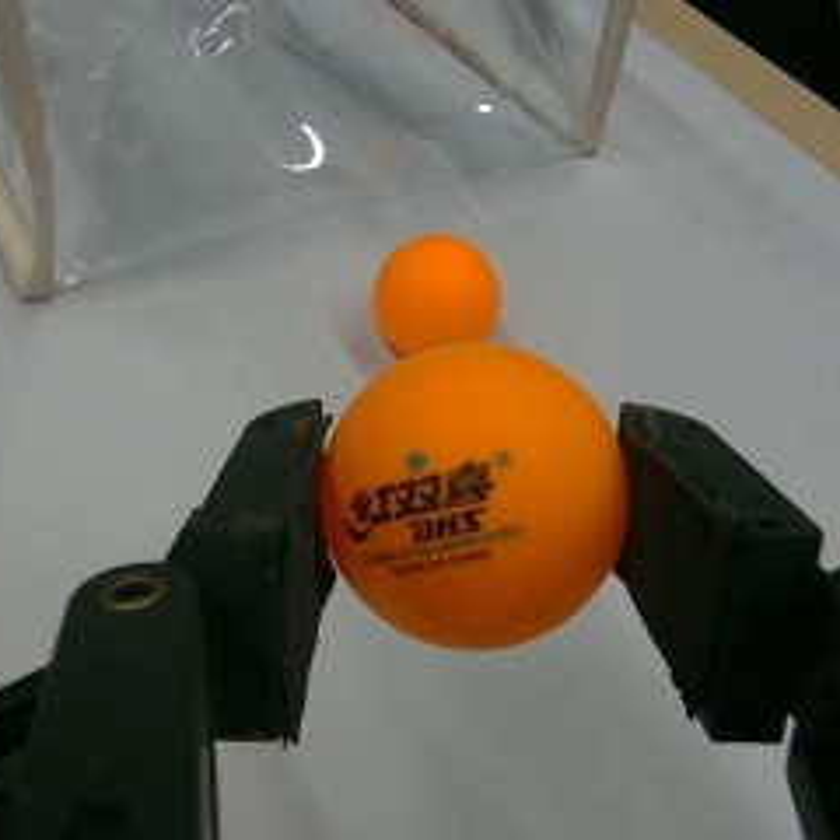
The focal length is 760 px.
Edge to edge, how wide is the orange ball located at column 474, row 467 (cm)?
about 3 centimeters
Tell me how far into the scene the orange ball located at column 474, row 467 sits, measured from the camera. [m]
about 0.07 meters
